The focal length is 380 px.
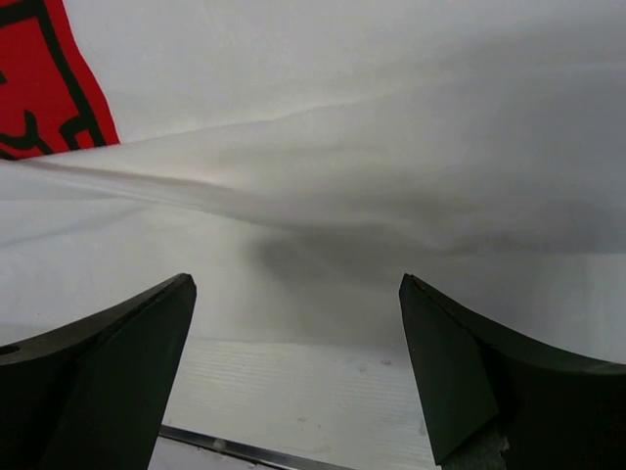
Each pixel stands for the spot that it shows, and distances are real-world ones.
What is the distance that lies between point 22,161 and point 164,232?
0.298 feet

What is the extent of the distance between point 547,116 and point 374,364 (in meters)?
0.138

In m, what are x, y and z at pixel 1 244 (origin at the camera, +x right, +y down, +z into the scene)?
(-0.210, 0.002, 0.255)

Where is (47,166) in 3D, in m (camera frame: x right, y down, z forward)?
(-0.142, -0.040, 0.203)

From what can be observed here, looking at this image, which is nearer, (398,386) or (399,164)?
(399,164)

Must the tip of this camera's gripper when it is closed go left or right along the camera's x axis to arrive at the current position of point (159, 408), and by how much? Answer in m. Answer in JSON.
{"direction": "left", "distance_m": 0.041}

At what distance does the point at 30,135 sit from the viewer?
0.195 m

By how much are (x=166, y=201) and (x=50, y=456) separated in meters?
0.133

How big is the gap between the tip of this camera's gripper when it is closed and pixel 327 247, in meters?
0.029

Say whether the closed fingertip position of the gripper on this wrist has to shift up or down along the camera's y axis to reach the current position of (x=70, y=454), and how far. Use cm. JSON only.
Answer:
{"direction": "down", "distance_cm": 2.7}

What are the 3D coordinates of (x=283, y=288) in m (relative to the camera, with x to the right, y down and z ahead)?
(-0.015, 0.024, 0.193)

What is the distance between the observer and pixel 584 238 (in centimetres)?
13.5

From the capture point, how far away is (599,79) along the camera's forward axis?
0.111 m

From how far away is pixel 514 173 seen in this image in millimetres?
132

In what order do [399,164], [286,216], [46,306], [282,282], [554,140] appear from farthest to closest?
1. [46,306]
2. [282,282]
3. [286,216]
4. [399,164]
5. [554,140]

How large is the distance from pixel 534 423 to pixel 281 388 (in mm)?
194

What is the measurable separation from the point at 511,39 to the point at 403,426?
0.197 m

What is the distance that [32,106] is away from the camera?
185 millimetres

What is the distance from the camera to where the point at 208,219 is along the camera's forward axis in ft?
0.611

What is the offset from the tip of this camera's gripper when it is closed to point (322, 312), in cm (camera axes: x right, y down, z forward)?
(1.1, 2.0, 4.4)

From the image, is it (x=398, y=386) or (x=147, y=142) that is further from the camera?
(x=398, y=386)

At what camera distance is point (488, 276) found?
0.154 meters

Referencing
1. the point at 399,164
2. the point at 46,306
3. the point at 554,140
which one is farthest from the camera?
the point at 46,306

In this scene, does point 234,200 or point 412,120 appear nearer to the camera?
point 412,120

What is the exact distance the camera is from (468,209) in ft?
0.469

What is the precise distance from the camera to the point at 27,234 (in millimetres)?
240

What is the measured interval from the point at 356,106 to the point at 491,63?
4.5 centimetres
